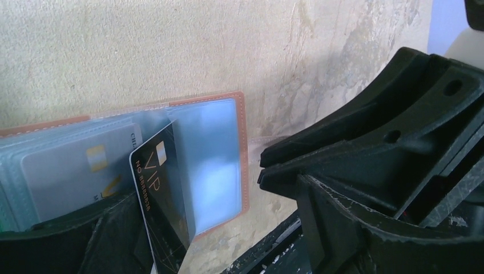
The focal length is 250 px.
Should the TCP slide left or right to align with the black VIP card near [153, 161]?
Looks like left.

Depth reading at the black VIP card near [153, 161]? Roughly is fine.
Roughly 13 cm.

